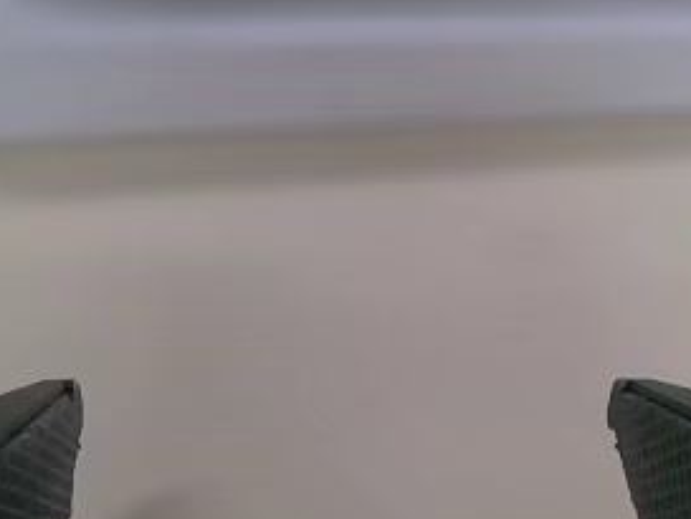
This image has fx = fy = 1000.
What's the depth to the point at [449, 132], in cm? 16.2
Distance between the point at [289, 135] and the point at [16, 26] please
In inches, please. 1.7
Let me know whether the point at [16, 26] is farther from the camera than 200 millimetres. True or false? false
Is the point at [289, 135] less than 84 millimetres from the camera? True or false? false
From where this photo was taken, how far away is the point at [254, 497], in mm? 117
